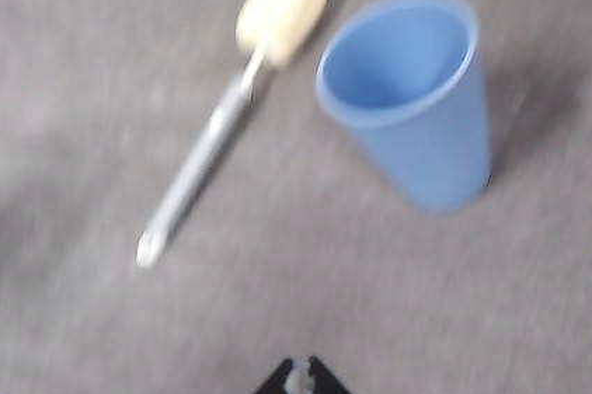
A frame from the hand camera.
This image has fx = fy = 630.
**Question:** Which ways, and how much each, should the gripper shift so its fingertips land on the cup @ <400, 75>?
**Answer:** That's 5.8cm right, 3.5cm up and 26.3cm forward.

